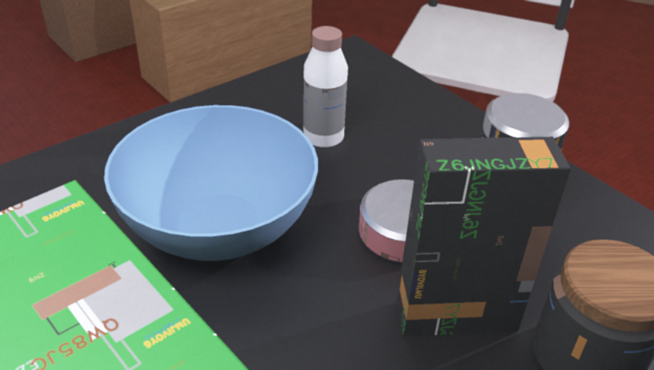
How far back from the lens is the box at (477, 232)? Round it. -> 50 cm
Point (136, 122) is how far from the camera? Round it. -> 80 cm
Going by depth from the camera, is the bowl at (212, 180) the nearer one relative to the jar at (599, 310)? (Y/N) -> N
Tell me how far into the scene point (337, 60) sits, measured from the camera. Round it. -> 71 cm
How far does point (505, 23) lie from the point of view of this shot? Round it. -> 207 cm
